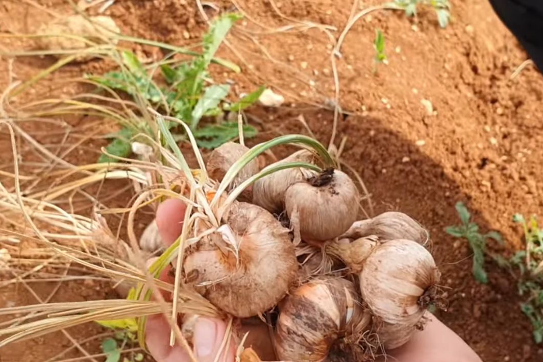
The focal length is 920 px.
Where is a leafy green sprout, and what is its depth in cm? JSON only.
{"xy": [181, 97], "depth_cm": 70.1}
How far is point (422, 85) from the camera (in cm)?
75.9
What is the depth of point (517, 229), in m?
0.721
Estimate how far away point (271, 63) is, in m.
0.758
